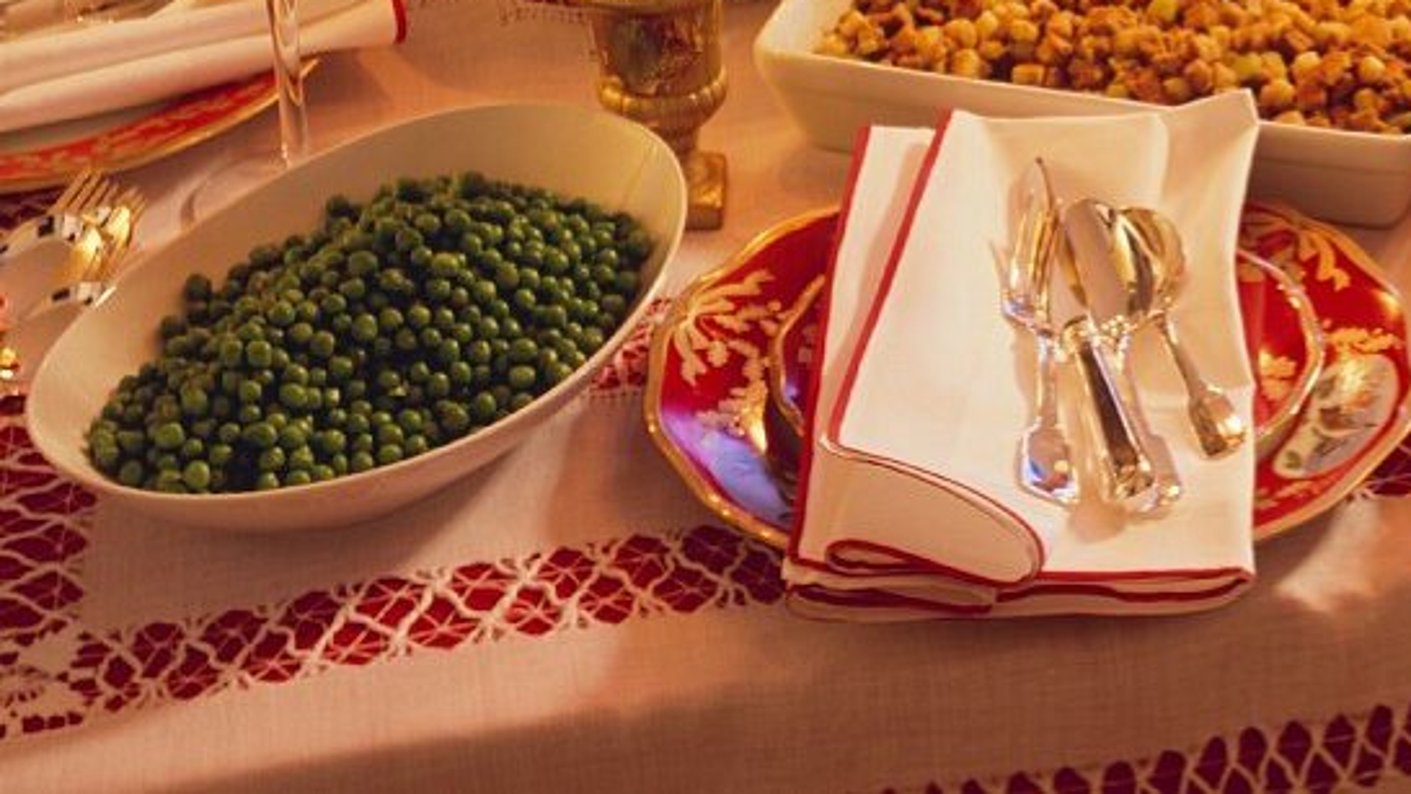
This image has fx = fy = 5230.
> Report the point-to-point distance between the bowl of green peas at <365, 319> and the red and white dinner plate at <1285, 342>. Roughly is fine. Reply in plain English.
That's roughly 1 ft.
> what depth is the bowl of green peas at <365, 319> at
Roughly is fine. Reply in plain English.
Estimated at 6 ft.
> What's the camera's distance to the red and white dinner plate at <1285, 342>? Roughly is fine. Reply in plain English.
About 6 ft.
> how about point <688, 32>, is it farther than 10 ft from the camera
True or false?
false
> How far off is point <985, 285> from whoever took this picture? Roughly is fine. Reply in plain English.
Around 6 ft.
